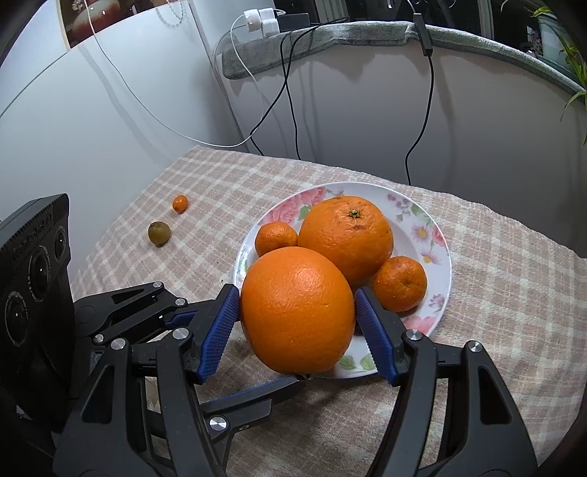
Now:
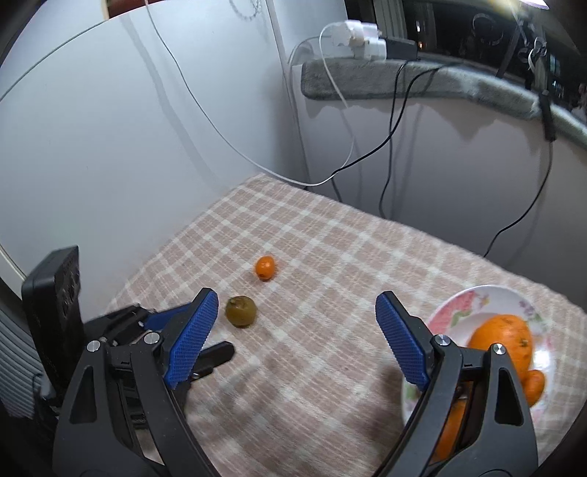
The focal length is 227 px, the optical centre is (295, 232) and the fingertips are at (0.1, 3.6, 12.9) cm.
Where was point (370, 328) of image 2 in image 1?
[240, 231]
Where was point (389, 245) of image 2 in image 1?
[272, 173]
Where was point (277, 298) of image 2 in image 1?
[184, 222]
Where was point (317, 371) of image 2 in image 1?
[198, 266]
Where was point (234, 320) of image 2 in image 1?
[154, 240]
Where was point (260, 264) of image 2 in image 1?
[175, 201]
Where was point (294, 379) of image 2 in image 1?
[183, 274]
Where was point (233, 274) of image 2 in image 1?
[162, 214]
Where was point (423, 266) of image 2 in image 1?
[297, 183]
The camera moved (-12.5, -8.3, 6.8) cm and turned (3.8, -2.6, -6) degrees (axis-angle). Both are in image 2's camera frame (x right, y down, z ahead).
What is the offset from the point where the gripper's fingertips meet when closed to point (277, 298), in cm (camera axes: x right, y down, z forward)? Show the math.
Same point in image 1: (184, 222)
Lens distortion: too large to triangulate
Depth by eye ≈ 24.2 cm
Right of the camera ≈ -2.0 cm
Down from the camera ≈ 7.3 cm
Offset = (right, down, depth) - fingertips = (-2.0, 7.3, 24.2) - (0.1, 3.6, 12.9) = (-2.1, 3.7, 11.3) cm
Is that point where the fingertips would close? no
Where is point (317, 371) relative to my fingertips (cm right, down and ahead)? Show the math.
Same point in image 1: (198, 266)
Lens distortion: too large to triangulate
Depth by eye ≈ 17.7 cm
Right of the camera ≈ 2.0 cm
Down from the camera ≈ 12.7 cm
Offset = (right, down, depth) - fingertips = (2.0, 12.7, 17.7) - (0.1, 3.6, 12.9) = (1.9, 9.1, 4.8) cm
Is that point where the fingertips would close? no
